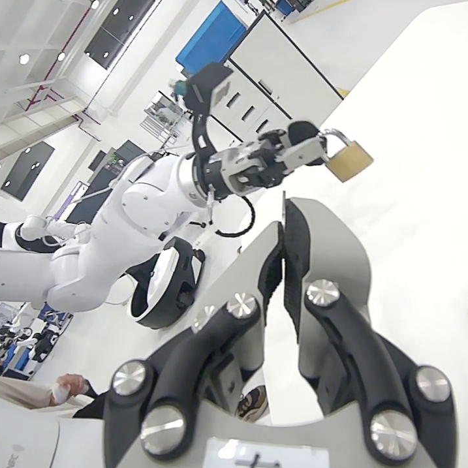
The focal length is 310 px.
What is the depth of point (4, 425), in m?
0.332
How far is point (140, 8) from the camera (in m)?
5.328
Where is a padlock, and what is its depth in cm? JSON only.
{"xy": [351, 159], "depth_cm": 33.3}
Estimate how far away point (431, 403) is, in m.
0.065
